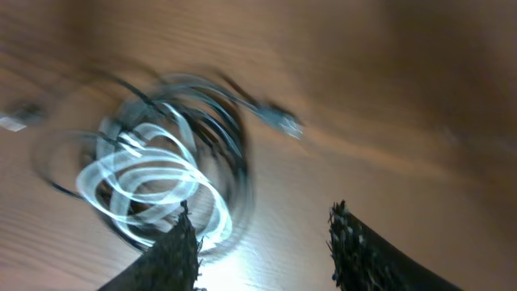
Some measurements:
[request] Guess the length of the plug at (273, 115). Use inches. Digits only.
[reply] 1.9
[request] Would a ruler show the plug at (273, 115) as wider than 2 inches? Yes or no?
[reply] No.
[request] Work out how far the plug at (273, 115) is from the camera's viewpoint. Use inches. Digits only.
[reply] 9.8
